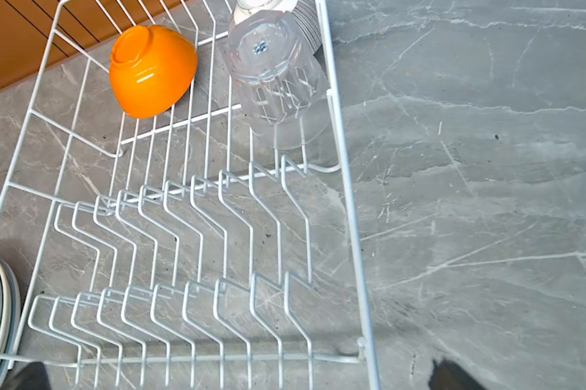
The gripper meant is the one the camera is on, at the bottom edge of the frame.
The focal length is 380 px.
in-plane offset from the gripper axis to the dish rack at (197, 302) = 3.6 cm to the left, then 18.3 cm down
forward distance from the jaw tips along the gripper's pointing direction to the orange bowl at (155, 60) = 37.1 cm
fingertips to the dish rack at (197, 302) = 27.6 cm
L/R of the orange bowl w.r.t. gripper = left
